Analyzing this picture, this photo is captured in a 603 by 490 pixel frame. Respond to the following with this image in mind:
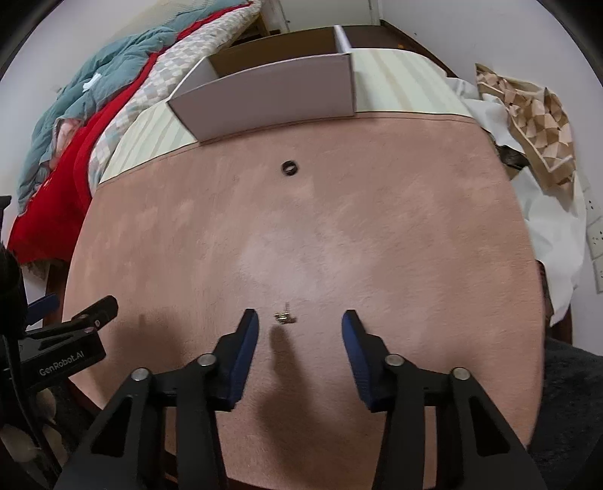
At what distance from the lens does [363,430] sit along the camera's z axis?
0.358ft

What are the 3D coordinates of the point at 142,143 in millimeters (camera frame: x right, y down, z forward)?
(-255, -182, 280)

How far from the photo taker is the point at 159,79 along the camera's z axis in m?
0.390

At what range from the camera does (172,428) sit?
0.127m

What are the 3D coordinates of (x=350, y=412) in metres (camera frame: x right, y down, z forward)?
(0.030, 0.095, 0.116)

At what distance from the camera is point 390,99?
19.7 centimetres

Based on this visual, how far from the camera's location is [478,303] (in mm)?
119

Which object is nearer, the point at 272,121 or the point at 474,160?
the point at 474,160

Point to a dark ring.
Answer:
(290, 167)

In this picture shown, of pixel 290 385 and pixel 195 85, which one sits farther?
pixel 195 85

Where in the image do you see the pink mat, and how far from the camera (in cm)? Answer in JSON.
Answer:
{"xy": [377, 234], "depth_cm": 15.1}

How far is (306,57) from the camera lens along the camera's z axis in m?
0.137

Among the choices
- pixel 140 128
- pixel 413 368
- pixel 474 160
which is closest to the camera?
pixel 413 368

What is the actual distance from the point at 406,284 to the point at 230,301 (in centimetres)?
11.9

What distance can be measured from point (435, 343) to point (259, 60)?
35.4 cm

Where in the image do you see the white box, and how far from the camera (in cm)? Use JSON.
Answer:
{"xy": [271, 102], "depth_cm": 18.4}

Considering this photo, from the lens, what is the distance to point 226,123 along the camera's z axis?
0.678ft

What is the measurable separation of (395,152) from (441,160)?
0.136 ft

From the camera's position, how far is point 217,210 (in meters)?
0.187
